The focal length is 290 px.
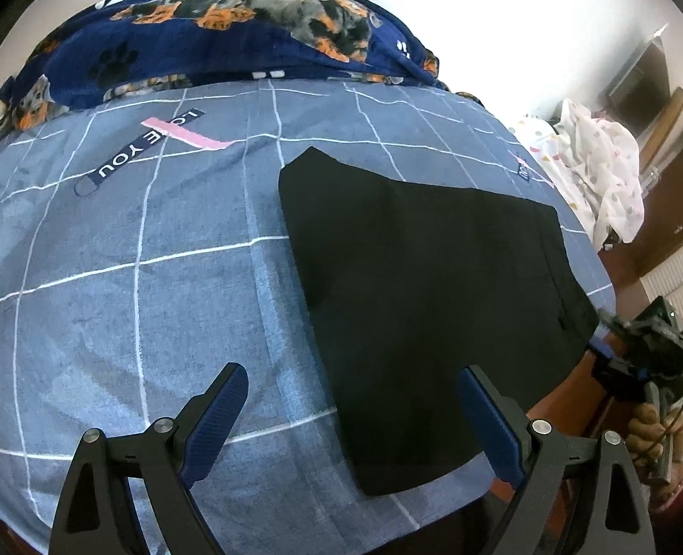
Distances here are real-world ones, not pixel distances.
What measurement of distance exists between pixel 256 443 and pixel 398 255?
0.16 meters

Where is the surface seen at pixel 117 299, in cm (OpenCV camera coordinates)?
(-15.0, 1.3, 14.7)

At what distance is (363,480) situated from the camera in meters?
0.13

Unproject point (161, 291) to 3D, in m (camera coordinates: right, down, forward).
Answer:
(-0.118, 0.008, 0.161)

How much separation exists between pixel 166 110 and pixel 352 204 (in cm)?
26.0

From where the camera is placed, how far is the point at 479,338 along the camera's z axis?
196mm

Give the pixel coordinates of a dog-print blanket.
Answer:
(211, 34)

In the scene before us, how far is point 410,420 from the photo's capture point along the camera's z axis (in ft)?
0.50

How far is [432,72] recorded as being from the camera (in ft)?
1.79

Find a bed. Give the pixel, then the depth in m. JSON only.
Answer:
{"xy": [142, 274], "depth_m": 0.161}

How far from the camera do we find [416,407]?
0.16 meters

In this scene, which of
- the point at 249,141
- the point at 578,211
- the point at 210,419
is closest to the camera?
the point at 210,419

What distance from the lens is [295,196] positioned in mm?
219

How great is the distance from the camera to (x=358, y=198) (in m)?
0.23

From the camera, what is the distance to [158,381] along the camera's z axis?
135mm

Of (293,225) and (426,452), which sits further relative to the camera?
(293,225)

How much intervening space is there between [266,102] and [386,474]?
38.7cm

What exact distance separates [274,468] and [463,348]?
0.15m

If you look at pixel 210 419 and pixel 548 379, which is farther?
pixel 548 379
